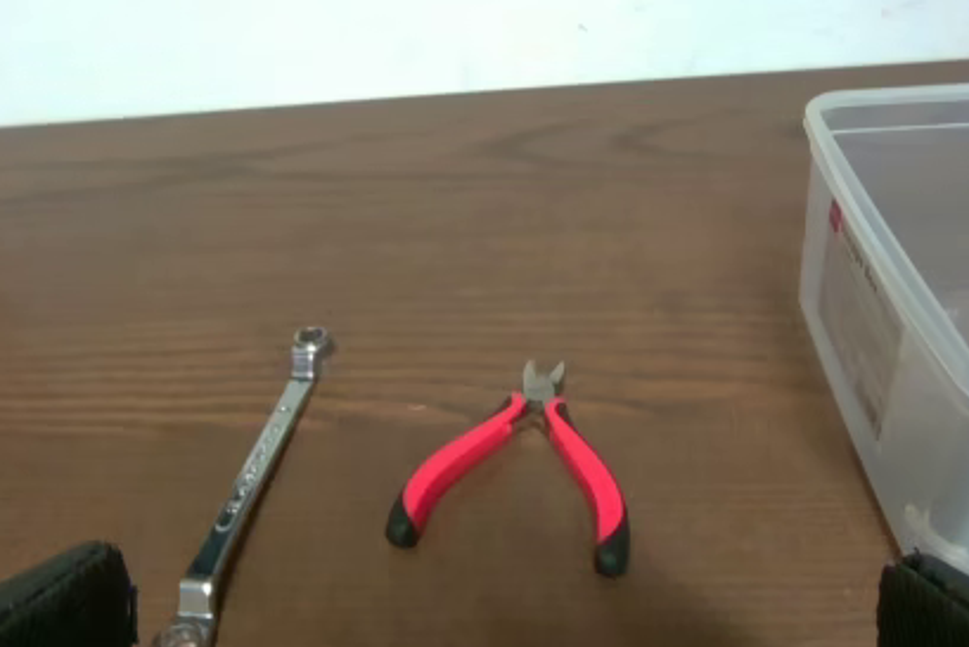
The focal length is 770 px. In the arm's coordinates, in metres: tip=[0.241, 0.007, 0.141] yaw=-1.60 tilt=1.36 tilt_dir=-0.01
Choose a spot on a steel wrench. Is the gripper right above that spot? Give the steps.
Steel wrench: pixel (242, 503)
Where the gripper would land: below the picture
Error right in the picture: about -0.114 m
Error up in the picture: about 0.135 m
Picture right, in the arm's axes = (cos(yaw), sin(yaw)) = (cos(-1.60), sin(-1.60)) = (-0.029, -1.000)
Picture up, in the arm's axes = (-sin(yaw), cos(yaw)) = (1.000, -0.029)
Move = error right * picture right + error up * picture up = -0.114 * (-0.029, -1.000) + 0.135 * (1.000, -0.029) = (0.138, 0.110) m
Goal = tip + move = (0.241, 0.007) + (0.138, 0.110) = (0.379, 0.117) m
Length of the move = sqrt(0.138^2 + 0.110^2) = 0.176 m
Lined up (within 0.02 m)? 0.176 >= 0.02, so no
